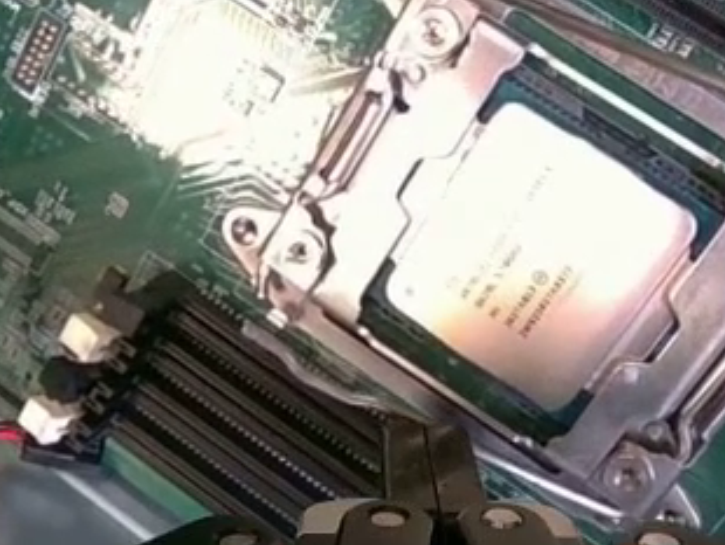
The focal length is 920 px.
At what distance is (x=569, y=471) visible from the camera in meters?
0.17

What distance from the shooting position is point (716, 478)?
0.16 m

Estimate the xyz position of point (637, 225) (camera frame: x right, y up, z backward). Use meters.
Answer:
(0.045, 0.008, -0.150)

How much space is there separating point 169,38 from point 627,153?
0.283 ft

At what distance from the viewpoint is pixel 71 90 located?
0.589ft

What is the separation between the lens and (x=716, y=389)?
0.15m

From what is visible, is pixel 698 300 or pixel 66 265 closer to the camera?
pixel 698 300

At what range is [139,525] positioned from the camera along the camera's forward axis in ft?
0.63

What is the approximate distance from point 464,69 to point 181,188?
0.201 ft

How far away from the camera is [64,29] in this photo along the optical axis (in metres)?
0.18

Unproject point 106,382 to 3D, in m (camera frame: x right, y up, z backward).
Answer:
(-0.049, -0.021, -0.177)

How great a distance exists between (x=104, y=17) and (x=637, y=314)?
112 mm

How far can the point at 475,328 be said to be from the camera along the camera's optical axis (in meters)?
0.16

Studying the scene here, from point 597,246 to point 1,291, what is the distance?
12.4 centimetres

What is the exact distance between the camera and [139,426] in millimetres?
188

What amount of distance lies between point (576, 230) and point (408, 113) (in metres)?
0.03

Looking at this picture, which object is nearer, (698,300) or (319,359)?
(698,300)

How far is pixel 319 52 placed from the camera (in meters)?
0.16

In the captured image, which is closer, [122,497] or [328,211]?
[328,211]

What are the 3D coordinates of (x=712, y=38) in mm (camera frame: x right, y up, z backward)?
(55, 37, -144)

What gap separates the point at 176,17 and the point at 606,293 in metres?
0.09
